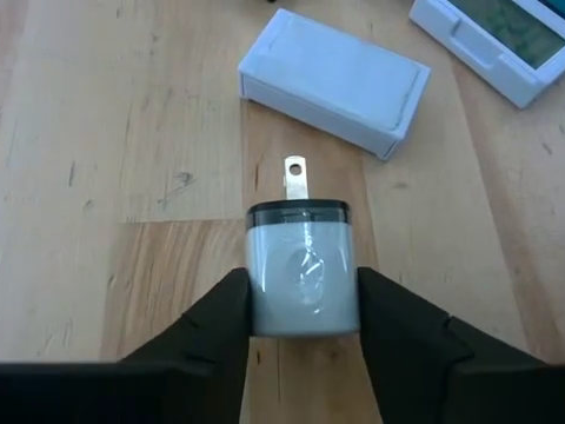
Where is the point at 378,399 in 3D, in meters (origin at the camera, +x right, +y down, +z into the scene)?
(0.022, 0.043, 0.088)

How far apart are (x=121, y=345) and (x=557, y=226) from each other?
0.15m

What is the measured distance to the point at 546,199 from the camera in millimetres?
140

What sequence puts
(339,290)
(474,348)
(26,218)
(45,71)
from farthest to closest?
(45,71) > (26,218) > (339,290) > (474,348)

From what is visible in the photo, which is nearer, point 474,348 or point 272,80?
point 474,348

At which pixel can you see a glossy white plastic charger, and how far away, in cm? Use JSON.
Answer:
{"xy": [301, 273], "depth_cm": 9.2}

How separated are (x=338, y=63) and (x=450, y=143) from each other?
0.171 feet

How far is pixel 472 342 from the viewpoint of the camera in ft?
0.21

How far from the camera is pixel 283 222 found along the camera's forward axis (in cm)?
9.5

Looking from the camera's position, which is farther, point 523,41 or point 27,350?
point 523,41

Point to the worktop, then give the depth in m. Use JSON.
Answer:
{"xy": [67, 212], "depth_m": 0.125}

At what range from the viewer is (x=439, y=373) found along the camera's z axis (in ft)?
0.20

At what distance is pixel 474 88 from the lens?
6.14 inches

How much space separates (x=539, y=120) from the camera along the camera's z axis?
0.500 ft

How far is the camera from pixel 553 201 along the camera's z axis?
140mm

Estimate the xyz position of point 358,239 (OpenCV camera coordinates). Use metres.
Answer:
(0.025, 0.009, 0.129)

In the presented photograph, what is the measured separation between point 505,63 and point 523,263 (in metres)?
0.07

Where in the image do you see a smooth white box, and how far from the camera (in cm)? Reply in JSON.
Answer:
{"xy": [336, 81], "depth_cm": 13.3}

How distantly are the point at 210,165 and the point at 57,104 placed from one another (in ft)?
0.21

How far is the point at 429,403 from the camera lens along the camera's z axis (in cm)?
6.6
